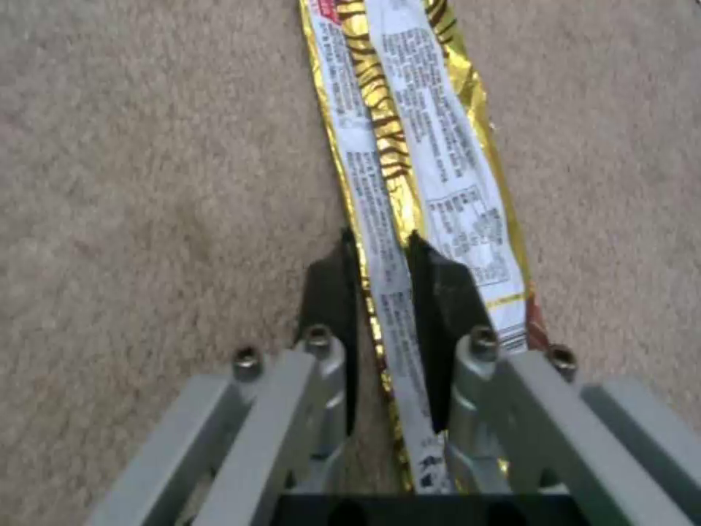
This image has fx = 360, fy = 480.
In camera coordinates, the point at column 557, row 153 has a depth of 17 cm.
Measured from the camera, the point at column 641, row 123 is 18 cm away.
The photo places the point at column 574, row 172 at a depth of 16 cm.
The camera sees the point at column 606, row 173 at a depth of 17 cm.
